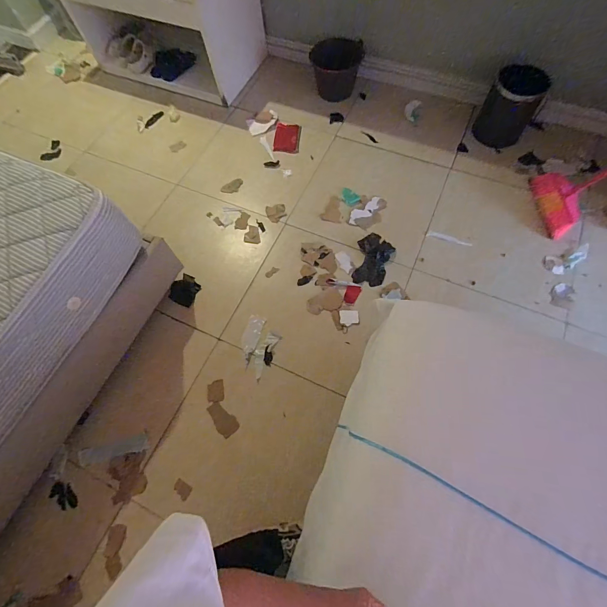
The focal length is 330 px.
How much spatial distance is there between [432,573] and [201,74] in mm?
1643

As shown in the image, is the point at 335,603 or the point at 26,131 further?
the point at 26,131

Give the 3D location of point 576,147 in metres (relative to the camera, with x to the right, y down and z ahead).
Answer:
(0.842, -0.481, 1.008)

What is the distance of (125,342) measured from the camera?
1.007 m

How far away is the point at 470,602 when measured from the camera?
18.70 inches

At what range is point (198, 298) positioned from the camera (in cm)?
114.9

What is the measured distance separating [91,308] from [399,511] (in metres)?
0.843

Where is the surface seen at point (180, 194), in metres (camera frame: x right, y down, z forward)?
(-0.482, -0.427, 1.278)

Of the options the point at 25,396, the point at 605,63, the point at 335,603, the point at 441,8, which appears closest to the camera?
the point at 335,603

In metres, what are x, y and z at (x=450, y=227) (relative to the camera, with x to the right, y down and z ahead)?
(0.523, -0.272, 1.166)

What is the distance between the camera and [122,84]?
4.484ft

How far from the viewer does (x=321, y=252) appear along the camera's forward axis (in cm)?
120.5

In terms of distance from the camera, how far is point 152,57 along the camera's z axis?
129.6 centimetres

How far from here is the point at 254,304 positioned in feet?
3.772

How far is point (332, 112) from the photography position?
4.327ft

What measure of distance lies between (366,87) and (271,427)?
4.244ft

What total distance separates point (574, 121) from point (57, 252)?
147.3 centimetres

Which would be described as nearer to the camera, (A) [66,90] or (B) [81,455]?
(B) [81,455]

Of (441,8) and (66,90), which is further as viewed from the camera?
(66,90)

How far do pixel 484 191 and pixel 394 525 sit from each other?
3.566 feet

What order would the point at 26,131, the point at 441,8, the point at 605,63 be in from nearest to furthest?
the point at 605,63 → the point at 441,8 → the point at 26,131

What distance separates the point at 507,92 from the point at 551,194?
0.374 meters

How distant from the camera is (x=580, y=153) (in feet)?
3.291
